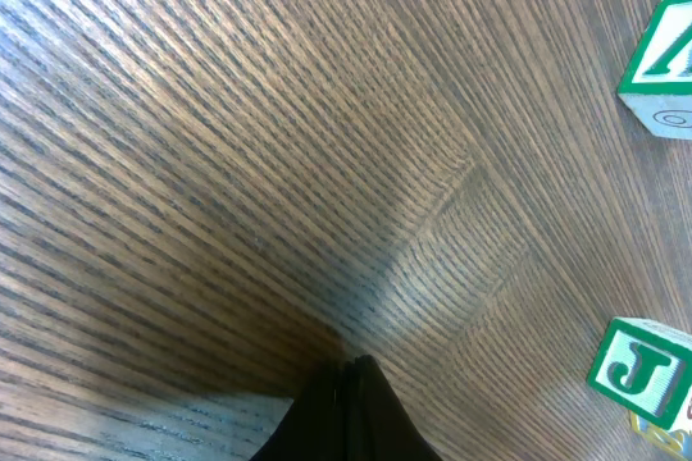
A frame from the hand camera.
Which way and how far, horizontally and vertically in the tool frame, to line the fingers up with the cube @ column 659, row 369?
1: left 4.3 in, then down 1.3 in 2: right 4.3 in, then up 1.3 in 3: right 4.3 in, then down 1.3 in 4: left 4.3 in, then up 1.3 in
3
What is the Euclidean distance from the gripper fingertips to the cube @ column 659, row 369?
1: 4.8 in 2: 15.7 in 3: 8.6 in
1
